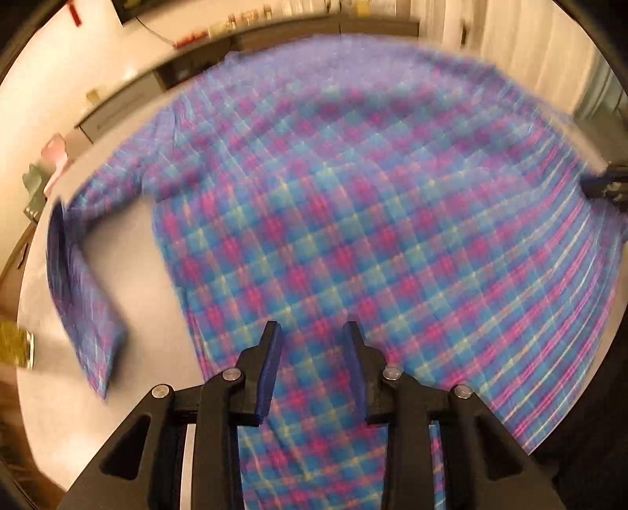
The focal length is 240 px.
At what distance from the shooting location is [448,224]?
5.92 inches

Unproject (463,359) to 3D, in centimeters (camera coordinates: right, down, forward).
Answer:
(10.0, 6.0, 12.5)

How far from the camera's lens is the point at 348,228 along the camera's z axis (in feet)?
0.507

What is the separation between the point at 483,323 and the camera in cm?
13.2

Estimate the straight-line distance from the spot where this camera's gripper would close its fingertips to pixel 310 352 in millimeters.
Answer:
17

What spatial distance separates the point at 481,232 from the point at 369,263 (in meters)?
0.095

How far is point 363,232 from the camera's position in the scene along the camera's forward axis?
0.153 meters

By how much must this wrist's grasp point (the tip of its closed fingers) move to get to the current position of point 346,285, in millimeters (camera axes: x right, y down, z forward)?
(22, -24, 16)

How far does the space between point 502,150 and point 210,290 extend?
0.291m

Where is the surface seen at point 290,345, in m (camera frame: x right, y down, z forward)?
(-0.012, 0.047, 0.140)

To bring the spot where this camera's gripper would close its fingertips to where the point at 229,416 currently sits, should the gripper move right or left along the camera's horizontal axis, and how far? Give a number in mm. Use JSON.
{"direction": "left", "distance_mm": 24}

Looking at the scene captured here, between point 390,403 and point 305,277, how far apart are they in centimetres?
9.7

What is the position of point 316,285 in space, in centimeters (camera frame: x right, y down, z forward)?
(0.4, 1.0, 14.8)

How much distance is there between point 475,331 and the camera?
0.131 m

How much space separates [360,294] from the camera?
0.145 m

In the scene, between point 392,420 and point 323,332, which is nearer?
point 392,420

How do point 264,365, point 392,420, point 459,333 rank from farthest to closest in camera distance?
1. point 459,333
2. point 264,365
3. point 392,420

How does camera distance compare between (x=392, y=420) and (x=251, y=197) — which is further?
(x=251, y=197)

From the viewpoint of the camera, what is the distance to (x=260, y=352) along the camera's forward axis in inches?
3.63

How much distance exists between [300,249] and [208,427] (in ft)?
0.391

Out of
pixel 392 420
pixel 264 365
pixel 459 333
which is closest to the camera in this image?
pixel 392 420

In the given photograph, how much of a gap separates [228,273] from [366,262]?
0.090m

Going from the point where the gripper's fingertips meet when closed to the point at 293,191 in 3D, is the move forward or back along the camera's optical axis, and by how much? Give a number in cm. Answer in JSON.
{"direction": "forward", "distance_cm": 3.1}

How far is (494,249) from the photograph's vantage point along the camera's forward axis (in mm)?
142

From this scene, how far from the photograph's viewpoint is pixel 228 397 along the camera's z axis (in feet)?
0.215

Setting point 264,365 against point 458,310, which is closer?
point 264,365

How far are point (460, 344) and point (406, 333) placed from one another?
41mm
